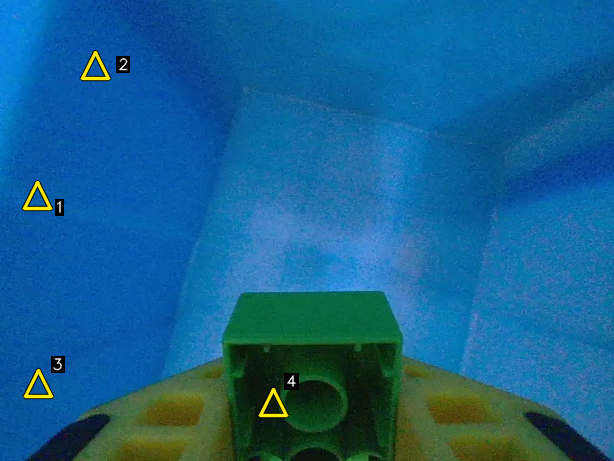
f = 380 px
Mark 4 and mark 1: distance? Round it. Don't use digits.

six centimetres

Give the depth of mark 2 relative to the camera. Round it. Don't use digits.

eight centimetres

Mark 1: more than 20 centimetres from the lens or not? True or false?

false

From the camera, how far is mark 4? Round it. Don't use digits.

eight centimetres

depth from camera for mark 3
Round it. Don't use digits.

eight centimetres

